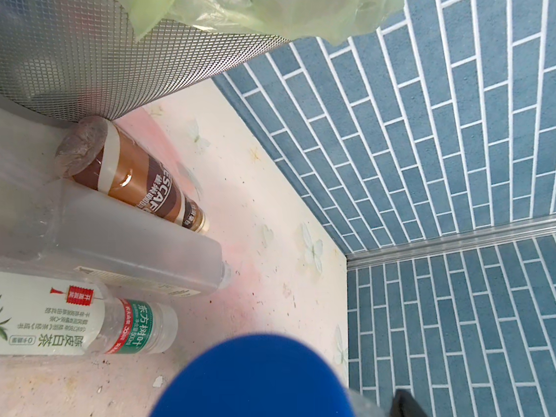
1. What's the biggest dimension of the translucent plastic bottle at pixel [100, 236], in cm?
17.4 centimeters.
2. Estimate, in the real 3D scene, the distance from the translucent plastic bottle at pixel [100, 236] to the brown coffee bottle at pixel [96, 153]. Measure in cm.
6.1 centimeters.
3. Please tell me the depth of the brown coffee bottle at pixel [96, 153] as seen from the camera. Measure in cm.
25.8 centimeters.
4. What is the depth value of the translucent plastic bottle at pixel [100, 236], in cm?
25.2 centimeters.
